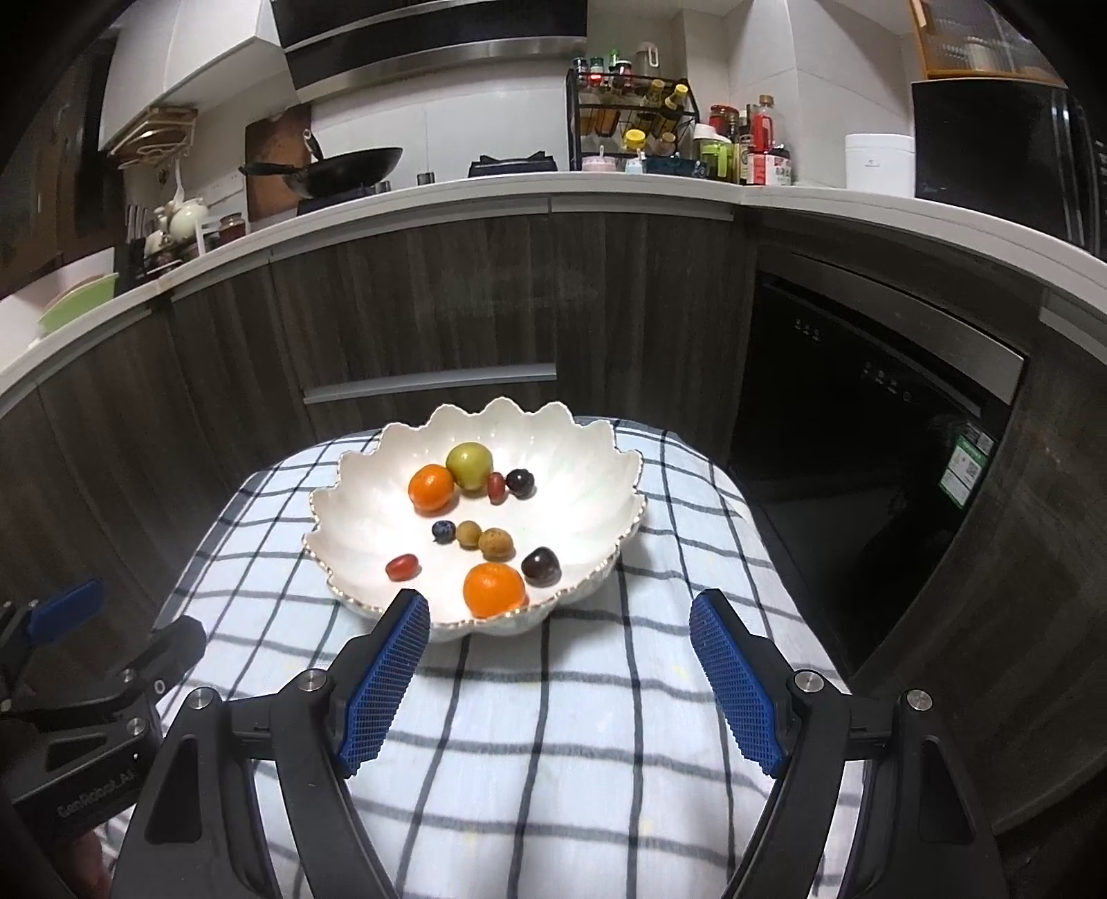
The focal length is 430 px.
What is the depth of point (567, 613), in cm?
30.5
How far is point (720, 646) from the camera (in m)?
0.090
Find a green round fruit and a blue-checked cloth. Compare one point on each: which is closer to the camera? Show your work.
Green round fruit: pixel (469, 465), depth ~ 39.6 cm
Blue-checked cloth: pixel (553, 727), depth ~ 23.1 cm
Comparison: 23.1 < 39.6
Answer: blue-checked cloth
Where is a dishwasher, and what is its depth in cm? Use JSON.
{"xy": [863, 413], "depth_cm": 46.2}
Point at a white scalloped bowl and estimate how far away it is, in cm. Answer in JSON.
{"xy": [387, 477], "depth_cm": 40.5}
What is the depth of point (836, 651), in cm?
52.4
